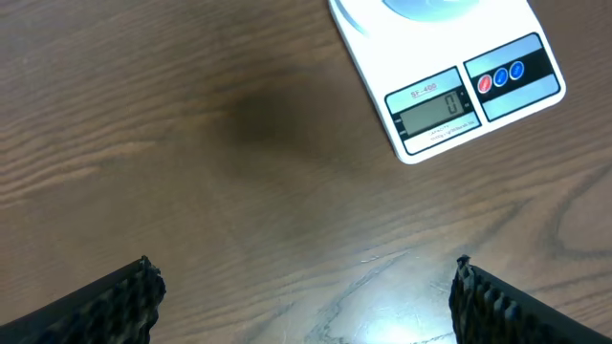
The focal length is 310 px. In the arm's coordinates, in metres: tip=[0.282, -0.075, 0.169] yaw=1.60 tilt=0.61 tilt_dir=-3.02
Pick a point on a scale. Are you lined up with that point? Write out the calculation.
Scale: at (453, 57)
Where the gripper would land if lowered vertically: (319, 240)
Offset right in the picture: about 0.112 m
Offset up in the picture: about 0.154 m
Picture right, in the arm's axes = (cos(yaw), sin(yaw)) = (cos(1.60), sin(1.60)) = (-0.029, 1.000)
Picture up, in the arm's axes = (-sin(yaw), cos(yaw)) = (-1.000, -0.029)
Move = offset right * picture right + offset up * picture up = 0.112 * (-0.029, 1.000) + 0.154 * (-1.000, -0.029) = (-0.157, 0.108) m
New position = tip + move = (0.282, -0.075) + (-0.157, 0.108) = (0.125, 0.033) m
Length of the move = sqrt((-0.157)^2 + 0.108^2) = 0.191 m
Lined up (within 0.02 m)? 0.191 >= 0.02, so no
